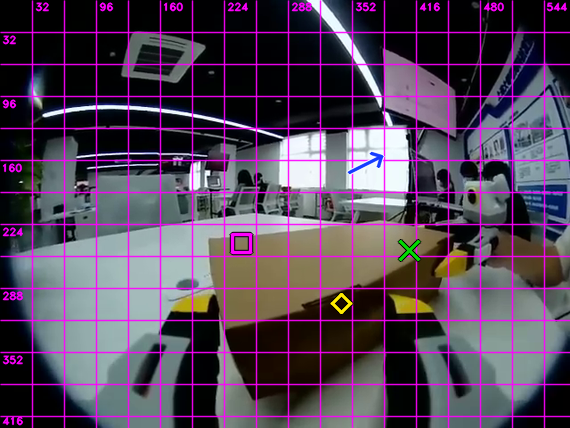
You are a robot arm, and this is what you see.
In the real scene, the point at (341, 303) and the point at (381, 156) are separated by 198 in, point to point.
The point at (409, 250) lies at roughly 6 in from the camera.
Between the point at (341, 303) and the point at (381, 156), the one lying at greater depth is the point at (381, 156).
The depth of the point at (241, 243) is 8 in.
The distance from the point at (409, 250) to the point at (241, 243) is 7 in.
